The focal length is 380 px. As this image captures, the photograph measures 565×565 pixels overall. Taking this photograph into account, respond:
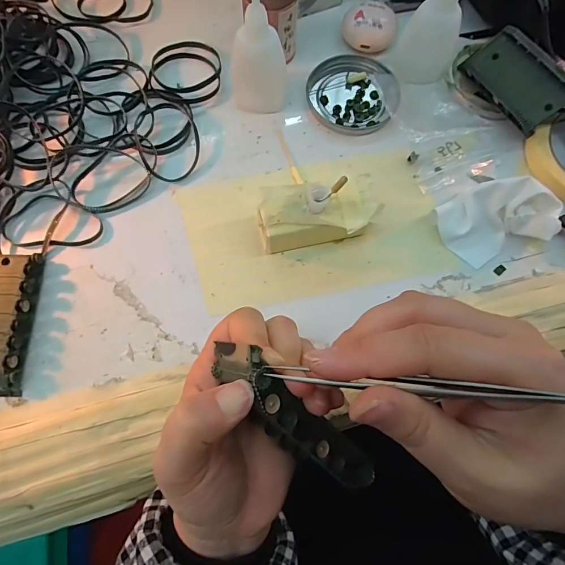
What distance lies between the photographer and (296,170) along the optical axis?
30.9 centimetres

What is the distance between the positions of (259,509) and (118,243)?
208mm

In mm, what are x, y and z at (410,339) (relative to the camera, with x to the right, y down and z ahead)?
(45, 20, 134)

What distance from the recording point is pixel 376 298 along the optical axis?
27.9 centimetres

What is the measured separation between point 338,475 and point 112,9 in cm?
43.7

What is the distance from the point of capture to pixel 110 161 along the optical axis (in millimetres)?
315

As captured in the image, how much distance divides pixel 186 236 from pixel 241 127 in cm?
11.0

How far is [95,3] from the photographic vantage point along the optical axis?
0.360 metres

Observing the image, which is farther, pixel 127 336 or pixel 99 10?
pixel 99 10

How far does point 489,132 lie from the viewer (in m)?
0.314

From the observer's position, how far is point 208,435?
0.491 feet

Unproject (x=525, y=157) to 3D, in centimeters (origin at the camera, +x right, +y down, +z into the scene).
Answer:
(20.5, -10.5, 31.9)

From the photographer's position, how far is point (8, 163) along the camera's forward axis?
11.36 inches

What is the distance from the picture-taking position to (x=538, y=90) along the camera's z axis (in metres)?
0.296

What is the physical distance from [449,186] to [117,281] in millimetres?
270

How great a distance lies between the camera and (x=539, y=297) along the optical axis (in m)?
0.274

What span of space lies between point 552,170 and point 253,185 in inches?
9.37

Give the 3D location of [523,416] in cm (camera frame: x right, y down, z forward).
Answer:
(8.5, 4.7, 13.3)

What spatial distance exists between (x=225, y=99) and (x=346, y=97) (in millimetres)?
107

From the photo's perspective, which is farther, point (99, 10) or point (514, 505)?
point (99, 10)

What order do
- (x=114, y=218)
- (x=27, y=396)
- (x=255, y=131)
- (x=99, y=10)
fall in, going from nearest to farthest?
1. (x=27, y=396)
2. (x=114, y=218)
3. (x=255, y=131)
4. (x=99, y=10)

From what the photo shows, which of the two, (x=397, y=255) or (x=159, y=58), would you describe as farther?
(x=159, y=58)

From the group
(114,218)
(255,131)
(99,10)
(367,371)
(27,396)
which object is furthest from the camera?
(99,10)
